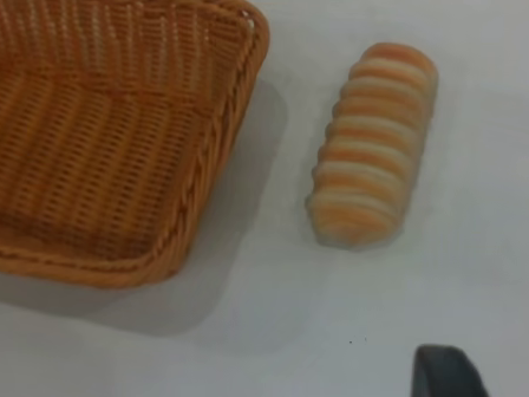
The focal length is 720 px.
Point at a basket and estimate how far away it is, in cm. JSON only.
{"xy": [230, 106], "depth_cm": 42.9}
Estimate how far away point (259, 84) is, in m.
0.533
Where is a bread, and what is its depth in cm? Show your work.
Position in the image: (372, 142)
Edges: (344, 246), (403, 44)
Apparent size = √((403 − 344)² + (246 − 44)²) = 210 px
Real size ≈ 14.4 cm
Distance from the camera = focal length × real size ÷ apparent size = 720 × 14.4 ÷ 210 = 49.4 cm
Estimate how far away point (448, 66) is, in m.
0.518
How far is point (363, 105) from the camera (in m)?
0.466
